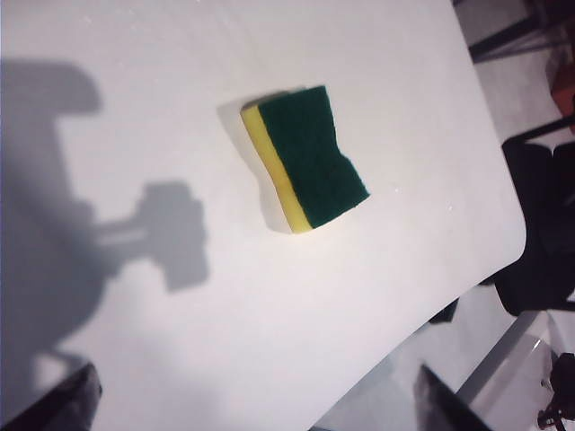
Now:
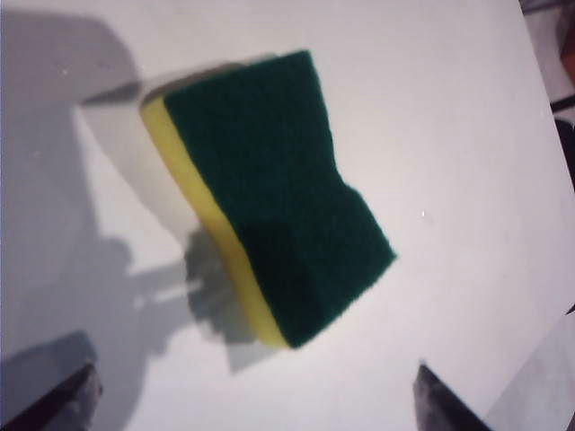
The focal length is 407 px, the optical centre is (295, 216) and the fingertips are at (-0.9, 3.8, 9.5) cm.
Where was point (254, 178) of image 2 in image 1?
[295, 147]
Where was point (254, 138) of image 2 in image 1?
[296, 127]
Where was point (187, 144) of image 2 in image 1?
[267, 127]
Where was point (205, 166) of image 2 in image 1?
[274, 138]
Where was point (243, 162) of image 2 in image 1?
[290, 138]
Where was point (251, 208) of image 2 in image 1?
[293, 161]
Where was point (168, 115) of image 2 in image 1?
[257, 114]
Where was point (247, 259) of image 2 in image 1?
[290, 183]
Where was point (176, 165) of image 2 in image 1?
[257, 139]
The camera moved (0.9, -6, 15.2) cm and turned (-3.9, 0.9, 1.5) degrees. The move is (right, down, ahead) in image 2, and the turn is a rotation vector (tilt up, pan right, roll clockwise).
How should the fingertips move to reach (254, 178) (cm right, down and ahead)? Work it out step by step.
In image 1: (295, 147)
Lens distortion: small
With the camera's turn undone = (295, 147) rotated by (3.9, -0.9, -1.5) degrees = (286, 118)
Shift in y = 118 - 178 = -60 px
Pixels from centre = 118 - 216 = -98 px
Depth = (focal length × move down - pixels from centre × move ahead) / shift = (407 × (-6) - (-98) × 15.2) / (-60) = (-2442 - (-1489.6)) / (-60) = -952.4 / (-60) = 15.9 cm
Right of the camera = (x - centre x) × depth / focal length = (254 - 295) × 15.9 / 407 = -1.6 cm
Down from the camera = (y - centre y) × depth / focal length = (178 - 216) × 15.9 / 407 = -1.5 cm
Offset = (right, down, depth) - fingertips = (-1.6, -1.5, 15.9) - (-0.9, 3.8, 9.5) = (-0.7, -5.3, 6.4) cm
Between the fingers? no
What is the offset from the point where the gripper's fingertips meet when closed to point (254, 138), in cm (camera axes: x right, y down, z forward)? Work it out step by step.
In image 1: (296, 127)
Lens distortion: small
With the camera's turn undone = (296, 127) rotated by (3.9, -0.9, -1.5) degrees = (287, 98)
Shift in y = 98 - 138 = -40 px
Pixels from centre = 98 - 216 = -118 px
Depth = (focal length × move down - pixels from centre × move ahead) / shift = (407 × (-6) - (-118) × 15.2) / (-40) = (-2442 - (-1793.6)) / (-40) = -648.4 / (-40) = 16.2 cm
Right of the camera = (x - centre x) × depth / focal length = (254 - 295) × 16.2 / 407 = -1.6 cm
Down from the camera = (y - centre y) × depth / focal length = (138 - 216) × 16.2 / 407 = -3.1 cm
Offset = (right, down, depth) - fingertips = (-1.6, -3.1, 16.2) - (-0.9, 3.8, 9.5) = (-0.7, -6.9, 6.7) cm
Between the fingers? no
